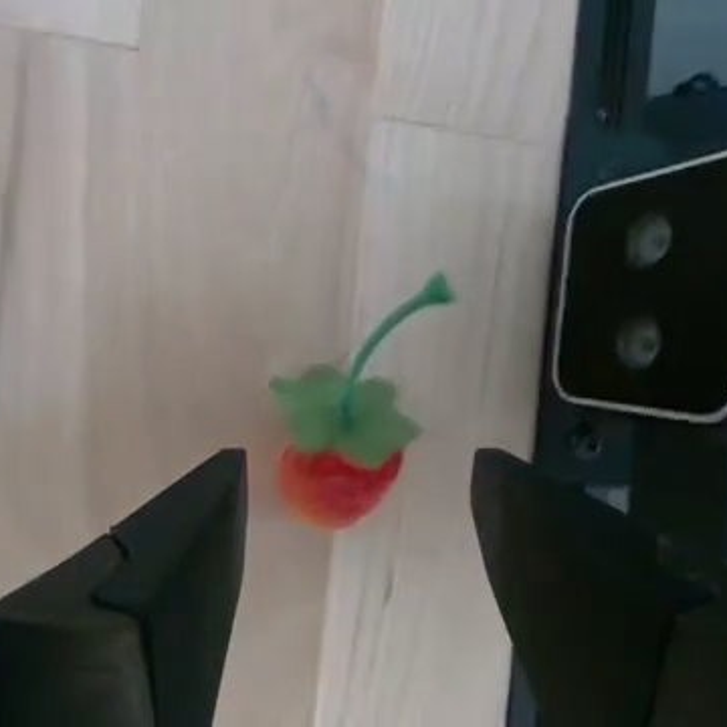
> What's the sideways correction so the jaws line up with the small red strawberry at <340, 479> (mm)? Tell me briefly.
4 mm to the left, more or less.
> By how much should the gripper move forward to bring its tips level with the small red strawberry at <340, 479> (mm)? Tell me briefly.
Close to 12 mm.
